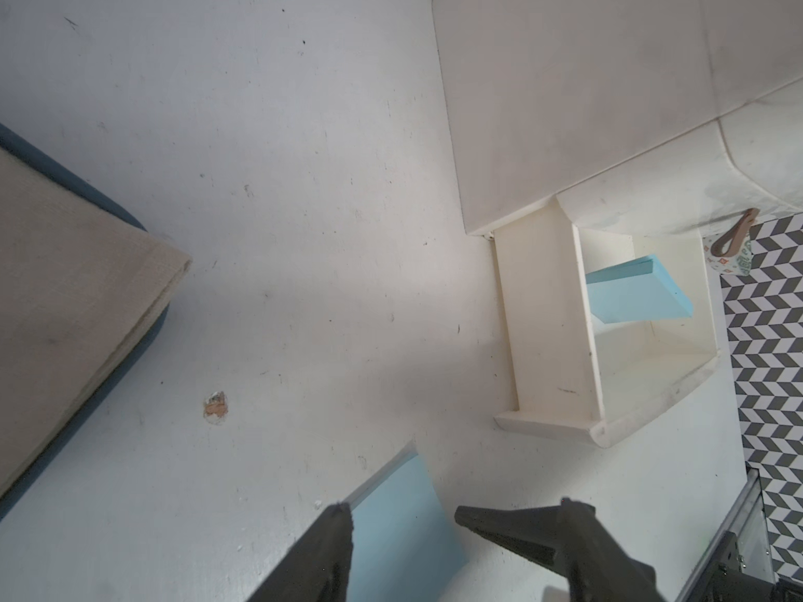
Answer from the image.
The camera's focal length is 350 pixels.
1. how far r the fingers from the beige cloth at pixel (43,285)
15.5 cm
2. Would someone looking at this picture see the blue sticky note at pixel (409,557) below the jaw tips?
yes
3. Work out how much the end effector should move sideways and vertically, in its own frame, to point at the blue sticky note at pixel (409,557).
2.0 cm to the left; 12.5 cm down
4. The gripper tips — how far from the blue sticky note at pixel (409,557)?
14.0 cm
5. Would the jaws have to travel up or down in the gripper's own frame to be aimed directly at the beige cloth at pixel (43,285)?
up
